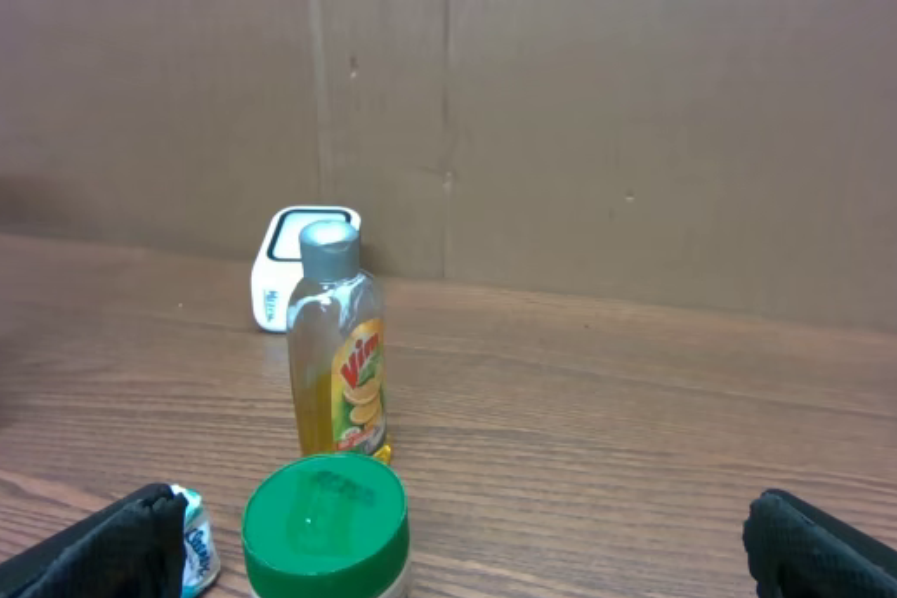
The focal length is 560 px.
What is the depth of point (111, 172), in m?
0.71
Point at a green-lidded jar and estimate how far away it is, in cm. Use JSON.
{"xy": [323, 526], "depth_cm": 21.8}
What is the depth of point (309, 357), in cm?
30.6
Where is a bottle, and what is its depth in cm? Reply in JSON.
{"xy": [335, 305], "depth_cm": 29.9}
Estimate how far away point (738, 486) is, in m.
0.36
